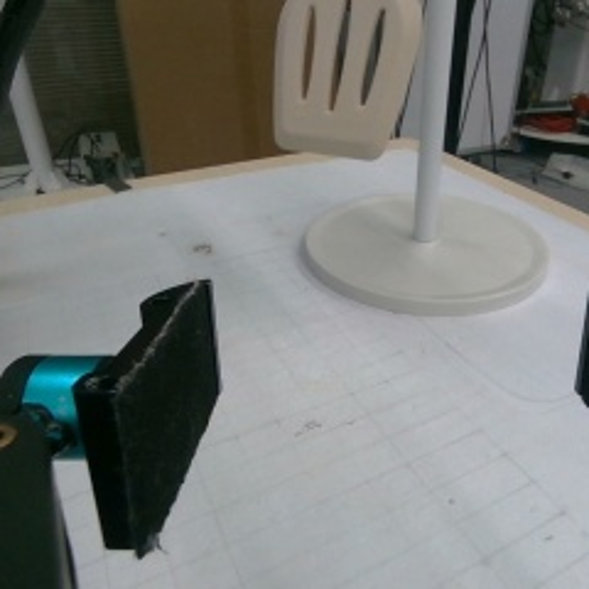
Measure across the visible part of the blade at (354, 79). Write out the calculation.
Actual size ≈ 7.4 cm
Endpoints: (276, 79), (408, 79)
Size in the image = 408 − 276 = 132 px
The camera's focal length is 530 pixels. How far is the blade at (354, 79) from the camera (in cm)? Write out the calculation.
Distance from the camera = focal length × actual size / size in the image = 530 × 7.4 / 132 = 29.7 cm
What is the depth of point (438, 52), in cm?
37.7
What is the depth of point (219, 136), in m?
1.842
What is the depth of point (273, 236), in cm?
49.5
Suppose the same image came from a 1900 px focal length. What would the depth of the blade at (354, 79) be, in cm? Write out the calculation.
Distance from the camera = focal length × actual size / size in the image = 1900 × 7.4 / 132 = 106.5 cm
